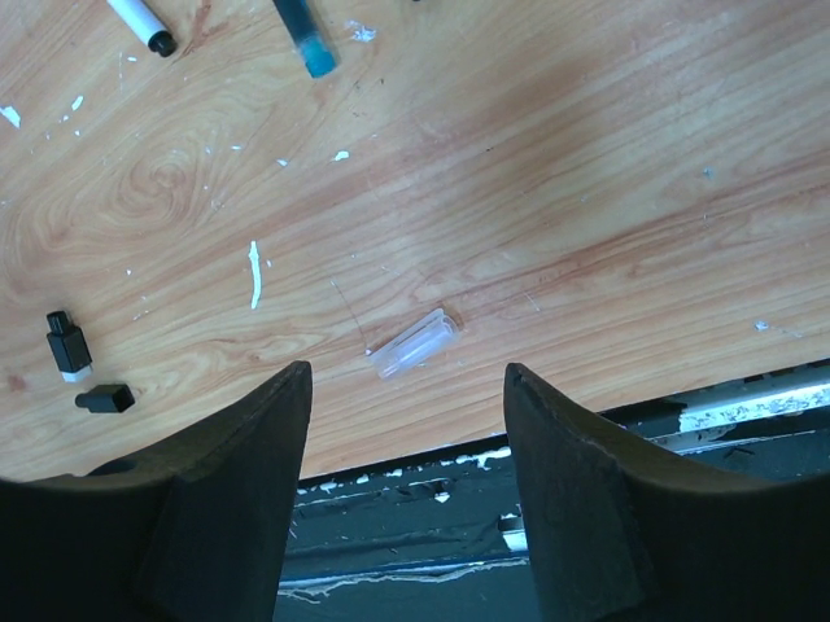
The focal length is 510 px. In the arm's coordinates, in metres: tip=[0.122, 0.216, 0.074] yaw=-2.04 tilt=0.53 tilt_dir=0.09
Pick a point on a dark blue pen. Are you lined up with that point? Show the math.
Dark blue pen: pixel (315, 57)
Where the gripper would land: (443, 293)
Gap right in the image ~ -0.046 m
Gap up in the image ~ 0.087 m
Image right, in the arm's axes = (cos(yaw), sin(yaw)) = (cos(-2.04), sin(-2.04)) = (-0.452, -0.892)
Image up, in the arm's axes = (-sin(yaw), cos(yaw)) = (0.892, -0.452)
Move = gap right * image right + gap up * image up = -0.046 * (-0.452, -0.892) + 0.087 * (0.892, -0.452) = (0.098, 0.002) m
New position = tip + move = (0.122, 0.216) + (0.098, 0.002) = (0.220, 0.218) m
Length of the move = sqrt(0.098**2 + 0.002**2) = 0.098 m
Lined up (within 0.02 m)? 0.098 >= 0.02, so no
